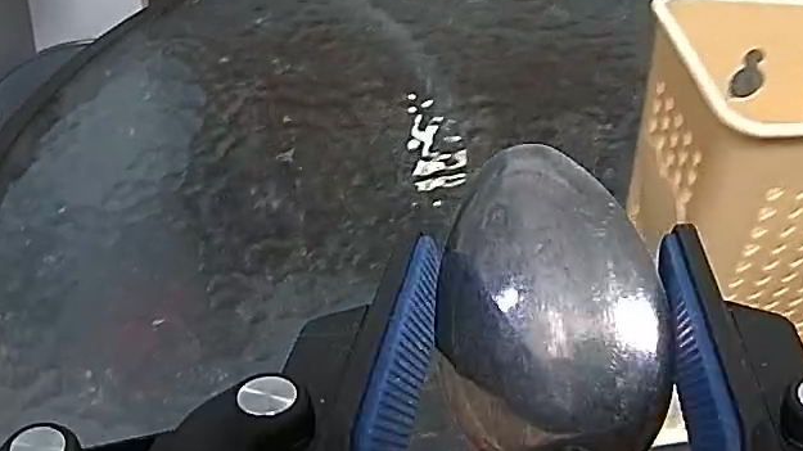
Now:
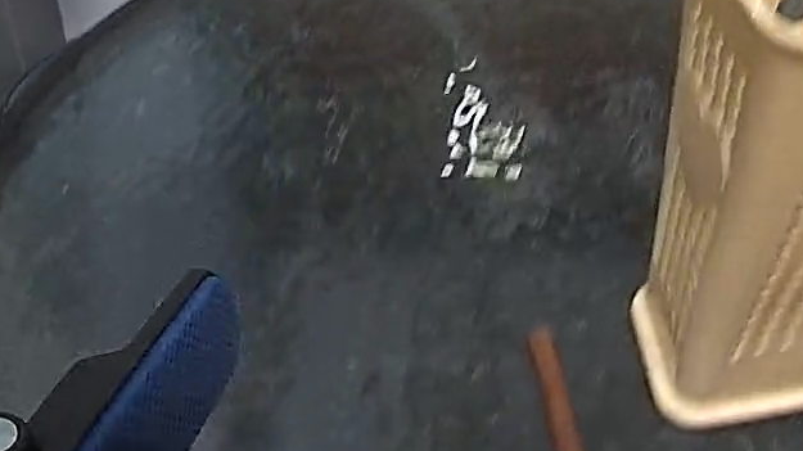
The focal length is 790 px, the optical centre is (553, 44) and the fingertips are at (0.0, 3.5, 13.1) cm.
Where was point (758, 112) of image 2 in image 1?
[710, 181]
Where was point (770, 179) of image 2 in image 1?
[718, 237]
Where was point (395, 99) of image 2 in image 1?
[372, 135]
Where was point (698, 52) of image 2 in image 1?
[659, 122]
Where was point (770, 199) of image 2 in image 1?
[717, 254]
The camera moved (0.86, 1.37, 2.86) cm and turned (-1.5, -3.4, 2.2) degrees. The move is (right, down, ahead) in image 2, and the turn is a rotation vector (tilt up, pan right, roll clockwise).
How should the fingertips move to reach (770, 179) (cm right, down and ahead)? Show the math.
Same point in image 1: (718, 237)
Lens distortion: too large to triangulate
Depth by eye ~ 17.8 cm
Right of the camera ~ 5.1 cm
Down from the camera ~ 3.1 cm
From the fingertips = (right, down, depth) - fingertips = (5.1, 3.1, 17.8) - (0.0, 3.5, 13.1) = (5.1, -0.4, 4.7) cm
Would the fingertips close on that exact spot? no
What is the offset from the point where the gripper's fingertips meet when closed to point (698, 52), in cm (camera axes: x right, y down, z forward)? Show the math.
Same point in image 1: (659, 122)
Lens distortion: small
With the camera's turn undone = (659, 122) rotated by (1.5, 3.4, -2.2) degrees = (709, 97)
Disparity in y = 97 - 52 = 45 px
Pixels from centre = 97 - 44 = 53 px
Depth = (focal length * move down - pixels from centre * move ahead) / disparity = (790 * 1.37 - 53 * 2.86) / 45 = (1082.3 - 151.58) / 45 = 930.72 / 45 = 20.7 cm
Right of the camera = (x - centre x) * depth / focal length = (698 - 553) * 20.7 / 790 = 3.8 cm
Down from the camera = (y - centre y) * depth / focal length = (52 - 44) * 20.7 / 790 = 0.2 cm
From the fingertips = (right, down, depth) - fingertips = (3.8, 0.2, 20.7) - (0.0, 3.5, 13.1) = (3.8, -3.3, 7.6) cm
Would the fingertips close on that exact spot? no
